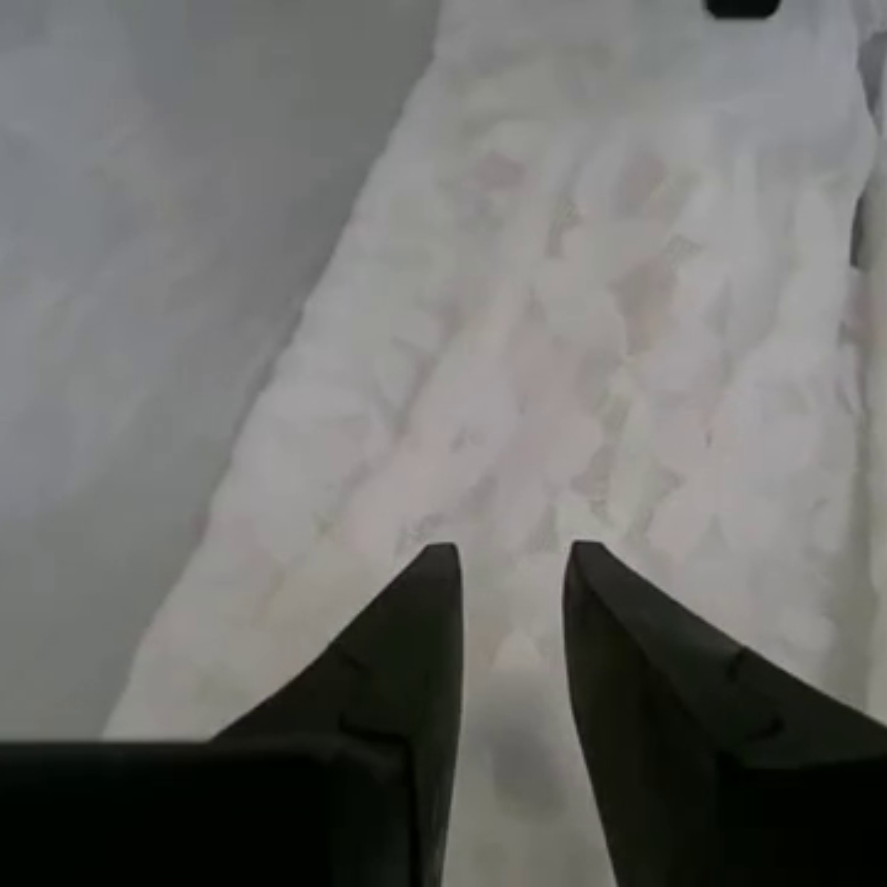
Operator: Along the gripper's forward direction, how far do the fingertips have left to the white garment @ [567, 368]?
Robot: 71 millimeters
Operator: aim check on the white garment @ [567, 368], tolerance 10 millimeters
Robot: no
